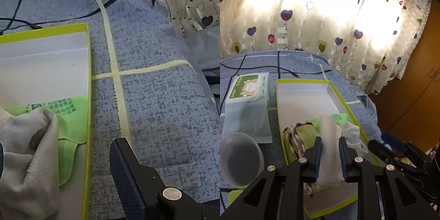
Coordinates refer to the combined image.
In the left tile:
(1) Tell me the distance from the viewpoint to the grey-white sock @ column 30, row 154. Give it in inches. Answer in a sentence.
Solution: The distance from the camera to the grey-white sock @ column 30, row 154 is 5.8 in.
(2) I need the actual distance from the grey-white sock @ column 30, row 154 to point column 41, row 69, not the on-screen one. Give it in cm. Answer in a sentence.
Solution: Taking depth into account, the grey-white sock @ column 30, row 154 and point column 41, row 69 are 16.2 cm apart.
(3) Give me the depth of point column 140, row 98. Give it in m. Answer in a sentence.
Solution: Looking through the camera, point column 140, row 98 is about 0.238 m away.
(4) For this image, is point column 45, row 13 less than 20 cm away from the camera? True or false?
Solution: false
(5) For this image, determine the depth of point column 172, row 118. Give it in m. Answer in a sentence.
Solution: Measured from the camera, point column 172, row 118 is 0.217 m away.
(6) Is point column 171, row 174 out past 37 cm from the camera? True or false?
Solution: false
